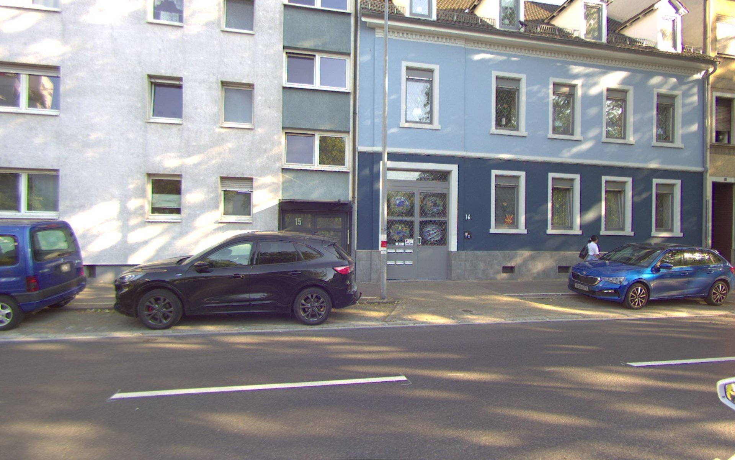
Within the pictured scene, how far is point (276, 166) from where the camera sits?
11.6 metres

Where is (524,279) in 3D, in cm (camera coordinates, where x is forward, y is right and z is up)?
(1249, 510, -149)

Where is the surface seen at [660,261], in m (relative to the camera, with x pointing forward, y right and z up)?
(9.23, 7.10, -0.67)

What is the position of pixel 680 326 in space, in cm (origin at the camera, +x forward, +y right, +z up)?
(705, 580, -168)

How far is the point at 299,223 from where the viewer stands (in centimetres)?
1212

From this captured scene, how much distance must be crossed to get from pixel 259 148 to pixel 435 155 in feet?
18.6

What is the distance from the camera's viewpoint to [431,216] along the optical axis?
12868 millimetres

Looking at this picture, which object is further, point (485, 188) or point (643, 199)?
point (643, 199)

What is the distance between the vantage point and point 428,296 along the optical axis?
934cm

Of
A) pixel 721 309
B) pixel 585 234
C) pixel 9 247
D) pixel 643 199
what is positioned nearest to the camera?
pixel 9 247

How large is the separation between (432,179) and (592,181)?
6.23 m

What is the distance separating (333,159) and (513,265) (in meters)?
7.73

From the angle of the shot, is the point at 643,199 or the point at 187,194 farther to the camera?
the point at 643,199

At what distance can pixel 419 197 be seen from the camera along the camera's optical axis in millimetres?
12675

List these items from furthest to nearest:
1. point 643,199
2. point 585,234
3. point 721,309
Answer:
1. point 643,199
2. point 585,234
3. point 721,309

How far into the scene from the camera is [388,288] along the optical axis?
10.3m

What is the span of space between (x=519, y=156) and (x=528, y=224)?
2.34m

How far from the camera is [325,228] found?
12.2 m

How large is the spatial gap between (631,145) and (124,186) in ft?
57.3

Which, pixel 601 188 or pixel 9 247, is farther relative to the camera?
pixel 601 188

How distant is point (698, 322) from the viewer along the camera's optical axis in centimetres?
739

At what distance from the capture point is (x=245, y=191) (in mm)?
11792

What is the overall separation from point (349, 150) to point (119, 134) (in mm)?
6625
